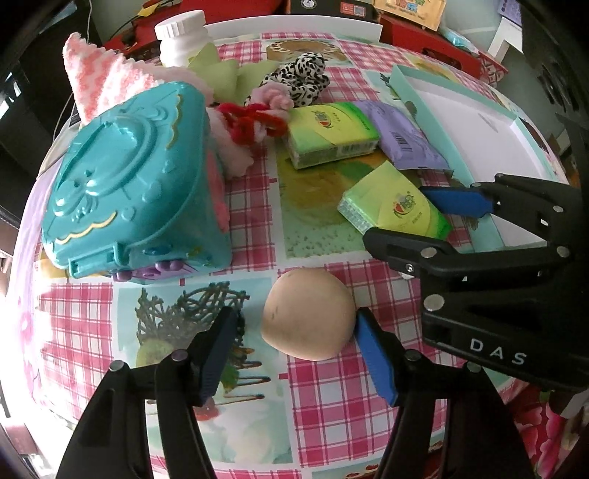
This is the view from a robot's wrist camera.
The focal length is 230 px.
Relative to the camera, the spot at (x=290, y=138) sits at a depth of 13cm.
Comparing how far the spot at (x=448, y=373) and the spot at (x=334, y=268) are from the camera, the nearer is the spot at (x=448, y=373).
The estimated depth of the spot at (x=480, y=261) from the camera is 6cm.
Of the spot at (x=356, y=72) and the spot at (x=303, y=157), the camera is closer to the spot at (x=303, y=157).
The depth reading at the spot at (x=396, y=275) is 13cm.
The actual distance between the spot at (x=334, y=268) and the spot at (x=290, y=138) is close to 9cm.
